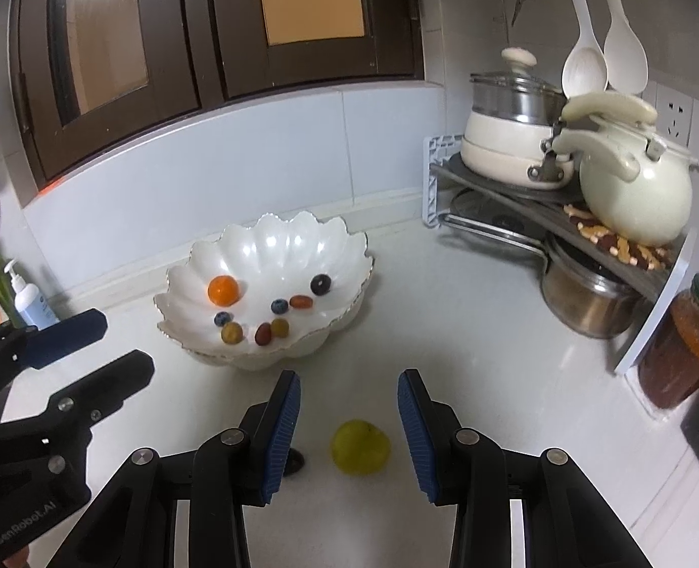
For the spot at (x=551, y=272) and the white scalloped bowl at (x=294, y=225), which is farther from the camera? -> Of the two, the spot at (x=551, y=272) and the white scalloped bowl at (x=294, y=225), the farther is the white scalloped bowl at (x=294, y=225).
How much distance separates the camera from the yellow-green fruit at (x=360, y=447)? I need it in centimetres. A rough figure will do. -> Relative to the camera, the yellow-green fruit at (x=360, y=447) sits at a depth of 22 cm.
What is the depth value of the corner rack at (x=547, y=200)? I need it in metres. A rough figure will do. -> Seen from the camera, the corner rack at (x=547, y=200) lies at a depth of 0.32 m.
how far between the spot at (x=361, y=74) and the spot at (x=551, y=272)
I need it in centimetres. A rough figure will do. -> distance from the spot at (x=361, y=74) to the spot at (x=551, y=272) is roughly 44 cm
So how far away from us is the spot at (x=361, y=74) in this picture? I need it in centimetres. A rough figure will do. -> The range from the camera to the spot at (x=361, y=74) is 46 cm.
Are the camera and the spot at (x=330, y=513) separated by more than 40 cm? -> No.
